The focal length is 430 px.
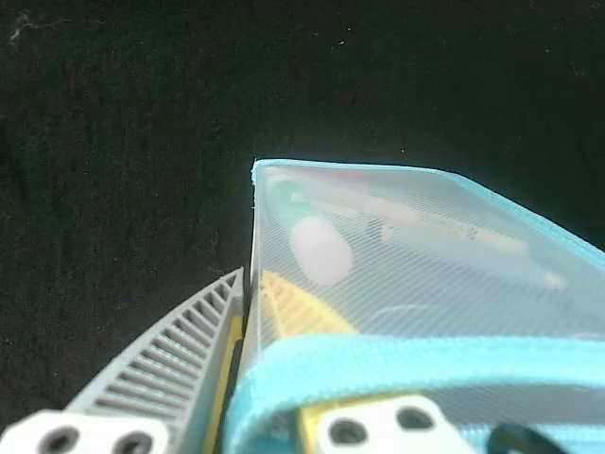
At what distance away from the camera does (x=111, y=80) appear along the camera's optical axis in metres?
0.348

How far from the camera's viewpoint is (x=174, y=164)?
1.120 feet

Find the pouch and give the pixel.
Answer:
(415, 284)

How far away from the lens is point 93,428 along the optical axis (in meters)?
0.075

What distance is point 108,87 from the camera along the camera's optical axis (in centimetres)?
34.8

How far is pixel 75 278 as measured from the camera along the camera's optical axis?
1.074 feet

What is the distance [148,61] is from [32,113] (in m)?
0.101

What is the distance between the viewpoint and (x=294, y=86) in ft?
1.135

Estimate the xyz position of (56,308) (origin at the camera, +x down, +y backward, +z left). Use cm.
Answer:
(6.6, -32.4, 17.7)

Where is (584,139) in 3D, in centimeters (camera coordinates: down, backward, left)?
(-6.4, -33.7, -22.9)

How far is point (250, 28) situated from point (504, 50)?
0.664 ft

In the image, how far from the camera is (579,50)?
33.9 cm

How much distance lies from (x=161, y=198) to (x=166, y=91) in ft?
0.285

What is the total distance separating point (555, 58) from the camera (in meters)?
0.340

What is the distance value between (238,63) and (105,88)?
109 millimetres
